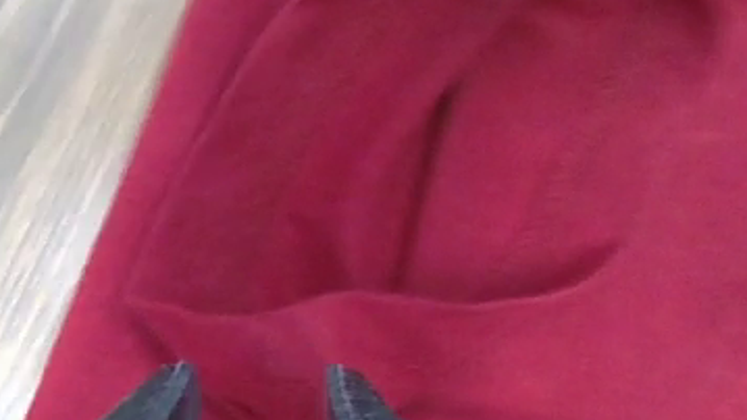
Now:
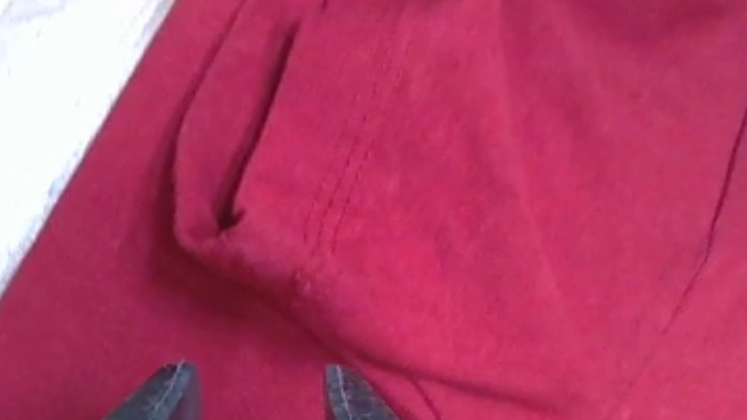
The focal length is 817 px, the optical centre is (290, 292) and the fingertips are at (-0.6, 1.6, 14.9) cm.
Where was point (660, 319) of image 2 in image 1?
[716, 371]
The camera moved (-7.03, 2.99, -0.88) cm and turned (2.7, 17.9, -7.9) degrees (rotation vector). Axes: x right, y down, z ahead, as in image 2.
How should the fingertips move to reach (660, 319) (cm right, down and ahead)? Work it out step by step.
In image 1: (716, 371)
Lens distortion: small
Without the rotation = (716, 371) rotated by (-2.7, -17.9, 7.9) degrees = (416, 436)
Parallax in x = 416 - 660 = -244 px
Pixels from centre = 416 - 290 = 126 px
Depth = (focal length * move right - pixels from centre * move ahead) / parallax = (817 * (-7.03) - 126 * (-0.88)) / (-244) = (-5743.51 - (-110.88)) / (-244) = -5632.63 / (-244) = 23.1 cm
Right of the camera = (x - centre x) * depth / focal length = (660 - 290) * 23.1 / 817 = 10.5 cm
Down from the camera = (y - centre y) * depth / focal length = (319 - 292) * 23.1 / 817 = 0.8 cm
From the fingertips = (right, down, depth) - fingertips = (10.5, 0.8, 23.1) - (-0.6, 1.6, 14.9) = (11.1, -0.8, 8.2) cm
Between the fingers? no
